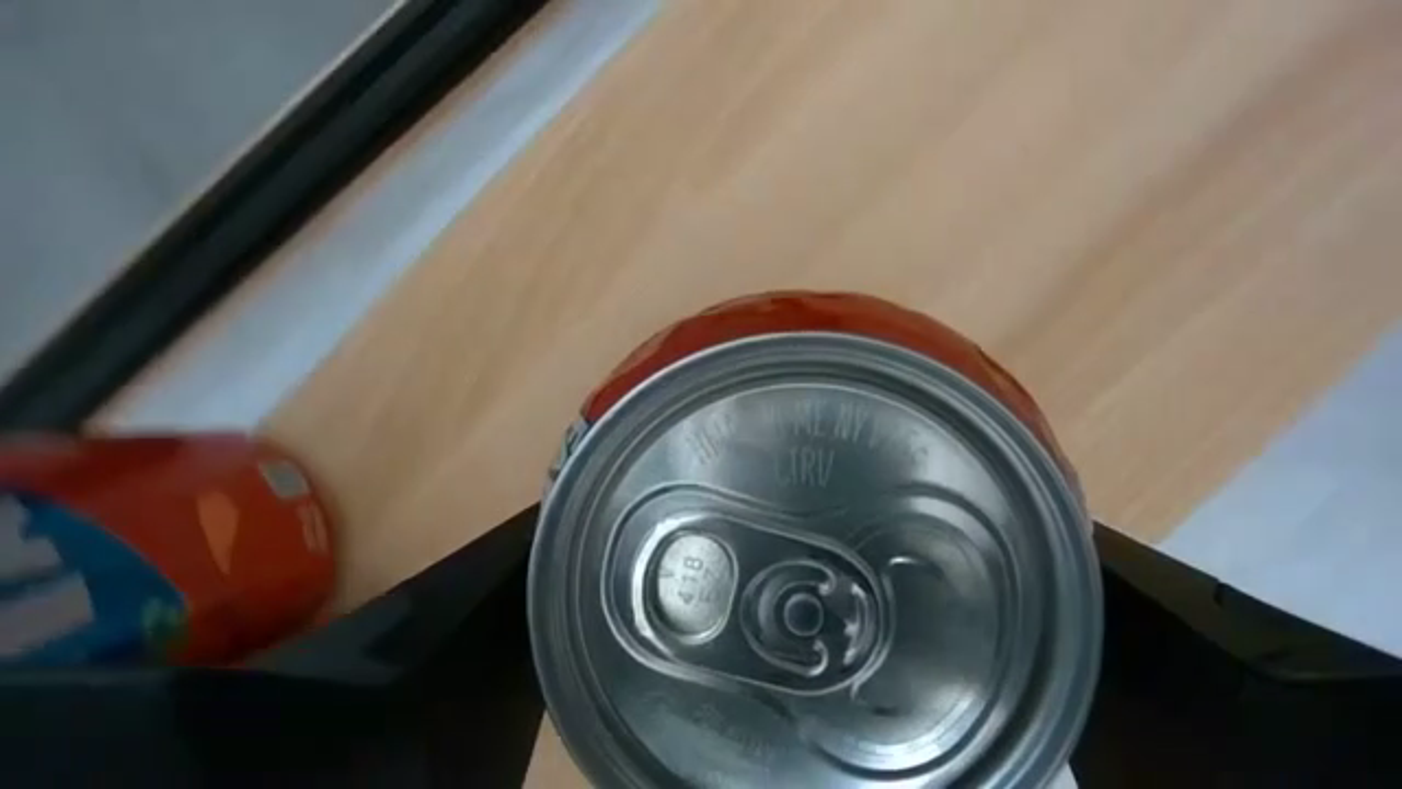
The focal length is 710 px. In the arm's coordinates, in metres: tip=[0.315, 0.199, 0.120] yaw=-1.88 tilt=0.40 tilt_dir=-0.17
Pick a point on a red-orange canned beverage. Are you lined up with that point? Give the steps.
Red-orange canned beverage: pixel (816, 581)
Where the gripper would land: (772, 525)
Error right in the image ≈ 0.003 m
Error up in the image ≈ -0.001 m
Image right, in the arm's axes = (cos(yaw), sin(yaw)) = (cos(-1.88), sin(-1.88)) = (-0.304, -0.953)
Image up, in the arm's axes = (-sin(yaw), cos(yaw)) = (0.953, -0.304)
Move = error right · image right + error up · image up = 0.003 · (-0.304, -0.953) + (-0.001) · (0.953, -0.304) = (-0.002, -0.003) m
New position = tip + move = (0.315, 0.199) + (-0.002, -0.003) = (0.313, 0.196) m
Length of the move = √((-0.002)² + (-0.003)²) = 0.004 m
Lined up (within 0.02 m)? 0.004 < 0.02, so yes
